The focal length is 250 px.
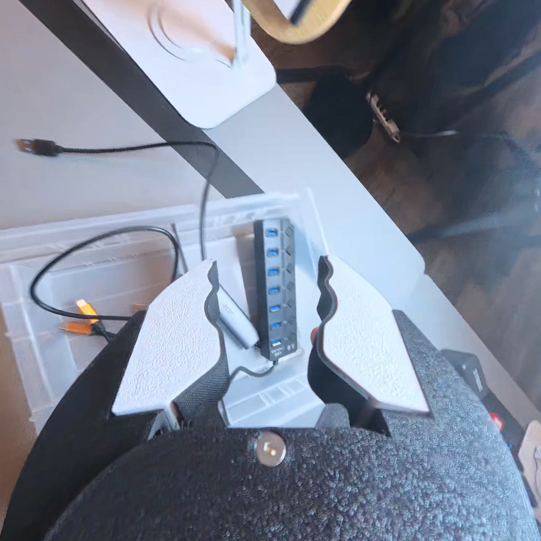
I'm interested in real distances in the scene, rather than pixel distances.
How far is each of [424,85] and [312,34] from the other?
1.853 metres

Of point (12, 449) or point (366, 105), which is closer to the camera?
point (12, 449)

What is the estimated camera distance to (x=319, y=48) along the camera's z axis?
1321mm

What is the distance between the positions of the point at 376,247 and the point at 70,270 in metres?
0.424

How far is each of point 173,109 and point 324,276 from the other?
1.082 ft

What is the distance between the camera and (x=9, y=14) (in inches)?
10.78

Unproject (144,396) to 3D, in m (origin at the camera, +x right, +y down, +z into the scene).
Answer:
(-0.032, 0.032, 0.062)

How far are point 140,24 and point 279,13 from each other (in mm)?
231

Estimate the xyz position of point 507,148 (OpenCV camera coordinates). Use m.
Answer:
(1.711, -0.875, 1.793)

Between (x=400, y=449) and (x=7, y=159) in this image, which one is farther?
(x=7, y=159)

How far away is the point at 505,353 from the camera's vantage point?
1.613 m

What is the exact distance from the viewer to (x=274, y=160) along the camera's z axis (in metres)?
0.366

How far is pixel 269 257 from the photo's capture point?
28.2 centimetres

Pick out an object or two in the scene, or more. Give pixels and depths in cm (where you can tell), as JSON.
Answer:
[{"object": "clear bin", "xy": [73, 234]}, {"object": "long black hub", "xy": [276, 288], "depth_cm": 29.1}, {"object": "black plug", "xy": [36, 147], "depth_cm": 26.4}, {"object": "silver hub", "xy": [238, 323], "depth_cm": 30.2}]

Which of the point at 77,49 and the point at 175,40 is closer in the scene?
the point at 77,49

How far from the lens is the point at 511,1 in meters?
1.042

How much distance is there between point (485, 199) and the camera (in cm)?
166.8

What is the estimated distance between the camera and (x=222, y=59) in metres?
0.345
